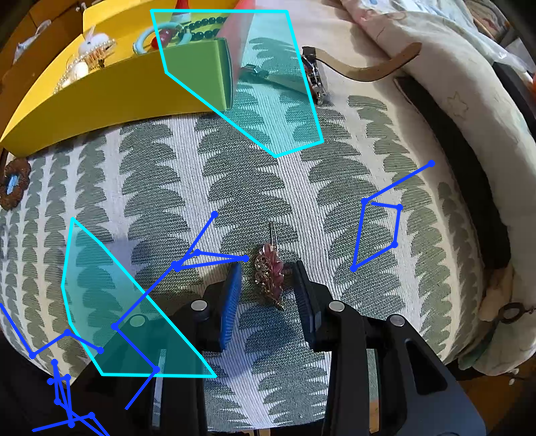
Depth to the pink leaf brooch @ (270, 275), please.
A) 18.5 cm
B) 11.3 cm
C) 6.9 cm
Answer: B
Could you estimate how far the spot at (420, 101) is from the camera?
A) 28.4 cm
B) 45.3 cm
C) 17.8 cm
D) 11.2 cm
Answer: C
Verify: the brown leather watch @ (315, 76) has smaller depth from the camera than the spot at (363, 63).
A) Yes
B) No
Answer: A
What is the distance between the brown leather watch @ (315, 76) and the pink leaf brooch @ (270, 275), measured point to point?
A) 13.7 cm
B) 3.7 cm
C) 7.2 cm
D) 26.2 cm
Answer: A
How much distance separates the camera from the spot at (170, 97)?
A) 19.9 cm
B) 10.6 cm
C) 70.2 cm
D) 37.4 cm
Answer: B
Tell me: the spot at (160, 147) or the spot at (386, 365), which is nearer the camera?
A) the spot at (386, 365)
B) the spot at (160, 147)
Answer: A
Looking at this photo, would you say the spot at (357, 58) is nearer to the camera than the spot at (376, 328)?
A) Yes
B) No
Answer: B
